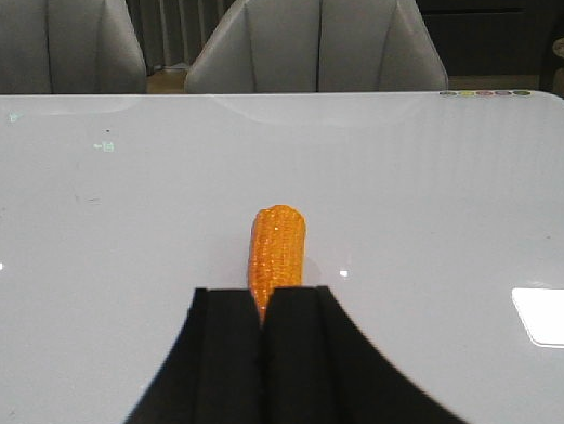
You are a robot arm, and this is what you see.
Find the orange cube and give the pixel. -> Orange cube not visible.
Distance of point (108, 407) from camera < 20 cm? Answer yes or no. -> No.
From where this photo was taken, how far away is point (391, 212), in cm? -> 53.2
